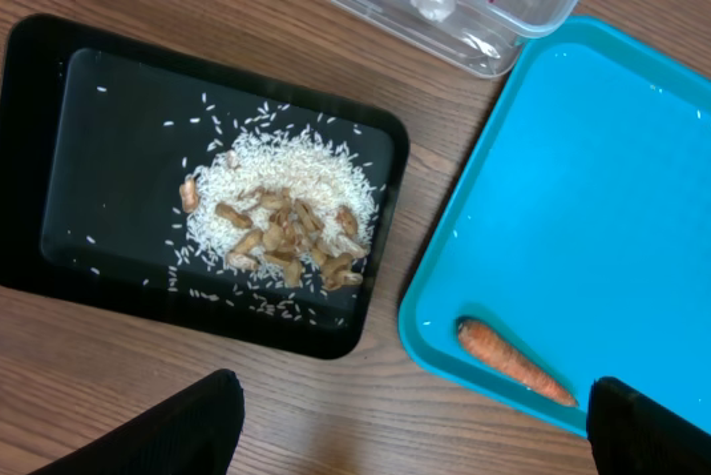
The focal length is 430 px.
the black tray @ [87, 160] sideways distance from gripper - left 25 centimeters
forward reach from the fingertips to the black tray - 25 centimeters
